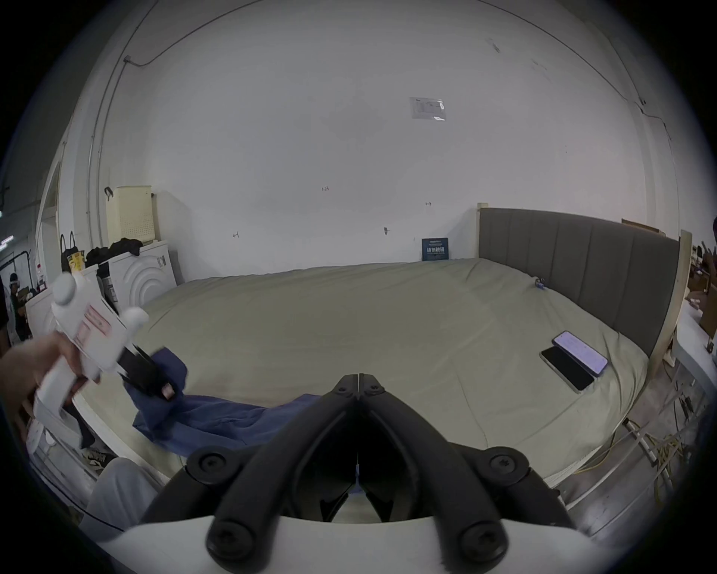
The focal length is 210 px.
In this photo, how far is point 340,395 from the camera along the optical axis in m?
0.09

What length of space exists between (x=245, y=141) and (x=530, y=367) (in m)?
1.72

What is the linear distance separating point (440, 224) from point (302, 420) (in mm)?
1352

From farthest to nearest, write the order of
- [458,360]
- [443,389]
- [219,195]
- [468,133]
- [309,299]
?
[219,195], [468,133], [309,299], [458,360], [443,389]

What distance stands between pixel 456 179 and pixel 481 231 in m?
0.36

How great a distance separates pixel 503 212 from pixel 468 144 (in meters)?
0.57

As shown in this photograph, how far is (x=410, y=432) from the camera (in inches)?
2.39

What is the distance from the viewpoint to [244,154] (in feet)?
3.52

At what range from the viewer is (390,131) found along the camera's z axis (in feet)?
3.41

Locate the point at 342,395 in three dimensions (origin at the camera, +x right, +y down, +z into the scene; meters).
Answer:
(-0.007, 0.048, 0.087)

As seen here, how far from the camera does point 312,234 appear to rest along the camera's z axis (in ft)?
4.12

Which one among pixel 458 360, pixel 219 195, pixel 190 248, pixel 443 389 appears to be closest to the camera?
pixel 443 389

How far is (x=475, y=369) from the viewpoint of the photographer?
14.32 inches

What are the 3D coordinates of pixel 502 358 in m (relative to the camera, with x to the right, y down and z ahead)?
(0.310, 0.153, 0.375)

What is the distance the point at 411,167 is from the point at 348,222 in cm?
51.1

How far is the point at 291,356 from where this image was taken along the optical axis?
1.498ft

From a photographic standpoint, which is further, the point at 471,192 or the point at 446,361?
the point at 471,192

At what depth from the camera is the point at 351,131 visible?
3.426ft

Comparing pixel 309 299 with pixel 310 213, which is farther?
pixel 310 213

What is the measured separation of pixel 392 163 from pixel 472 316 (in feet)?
3.28

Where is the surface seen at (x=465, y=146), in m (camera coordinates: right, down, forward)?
(0.682, -0.897, 1.048)

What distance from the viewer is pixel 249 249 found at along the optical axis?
1287 millimetres

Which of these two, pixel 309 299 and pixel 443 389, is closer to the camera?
pixel 443 389
